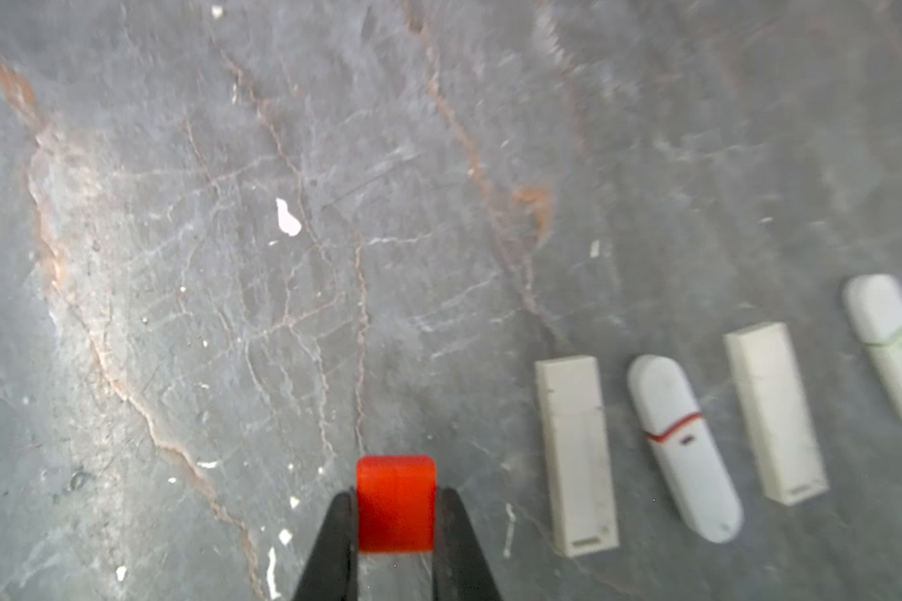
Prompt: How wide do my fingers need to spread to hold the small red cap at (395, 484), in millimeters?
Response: 16 millimeters

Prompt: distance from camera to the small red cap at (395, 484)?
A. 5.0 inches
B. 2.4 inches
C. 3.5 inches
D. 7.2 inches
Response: C.

